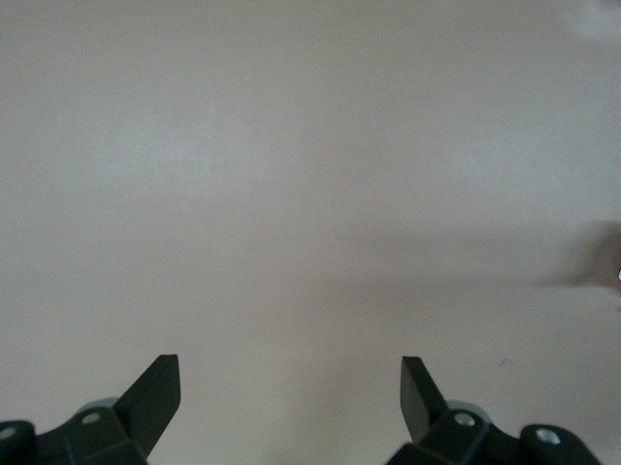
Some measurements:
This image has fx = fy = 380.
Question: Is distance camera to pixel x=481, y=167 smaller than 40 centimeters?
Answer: No.

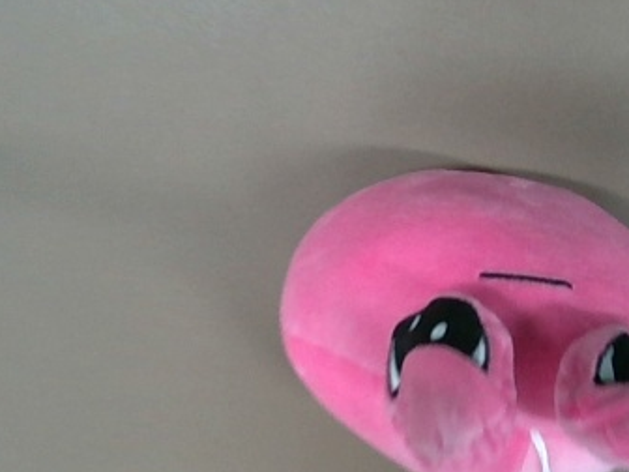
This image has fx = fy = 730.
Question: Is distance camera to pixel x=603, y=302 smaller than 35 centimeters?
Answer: Yes.

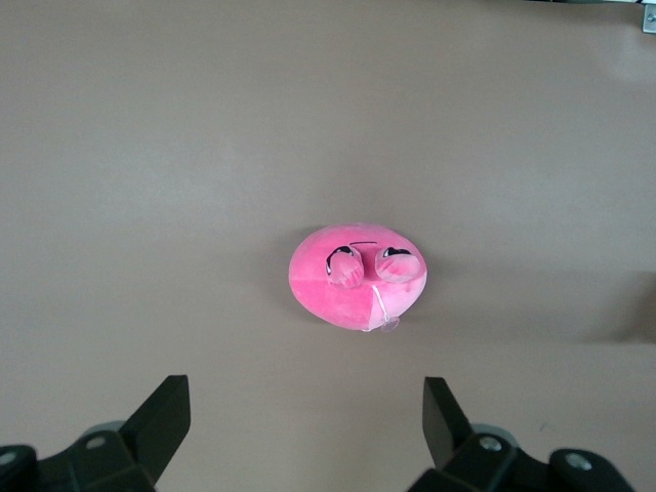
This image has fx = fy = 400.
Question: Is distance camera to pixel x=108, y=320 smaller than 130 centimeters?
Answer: Yes.

